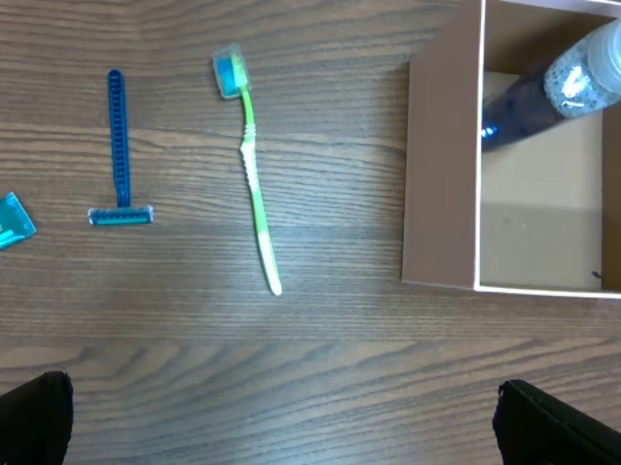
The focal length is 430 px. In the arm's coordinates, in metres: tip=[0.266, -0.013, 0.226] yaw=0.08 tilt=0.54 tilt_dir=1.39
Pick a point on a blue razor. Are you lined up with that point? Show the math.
Blue razor: pixel (123, 215)
Going straight down, the gripper lands at: (236, 305)
Gap right in the image ≈ -0.081 m
Gap up in the image ≈ 0.065 m
Image right, in the arm's axes = (cos(yaw), sin(yaw)) = (cos(0.08), sin(0.08)) = (0.997, 0.080)
Image up, in the arm's axes = (-sin(yaw), cos(yaw)) = (-0.080, 0.997)
Move = gap right * image right + gap up * image up = -0.081 * (0.997, 0.080) + 0.065 * (-0.080, 0.997) = (-0.086, 0.058) m
New position = tip + move = (0.266, -0.013) + (-0.086, 0.058) = (0.180, 0.045) m
Distance to move = sqrt((-0.086)^2 + 0.058^2) = 0.104 m
Lined up (within 0.02 m)? 0.104 >= 0.02, so no
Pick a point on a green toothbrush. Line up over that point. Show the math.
Green toothbrush: pixel (229, 68)
Going straight down, the gripper lands at: (236, 305)
Gap right in the image ≈ -0.008 m
Gap up in the image ≈ 0.177 m
Image right, in the arm's axes = (cos(yaw), sin(yaw)) = (cos(0.08), sin(0.08)) = (0.997, 0.080)
Image up, in the arm's axes = (-sin(yaw), cos(yaw)) = (-0.080, 0.997)
Move = gap right * image right + gap up * image up = -0.008 * (0.997, 0.080) + 0.177 * (-0.080, 0.997) = (-0.022, 0.176) m
New position = tip + move = (0.266, -0.013) + (-0.022, 0.176) = (0.244, 0.163) m
Distance to move = sqrt((-0.022)^2 + 0.176^2) = 0.177 m
Already lined up (within 0.02 m)? 0.177 >= 0.02, so no
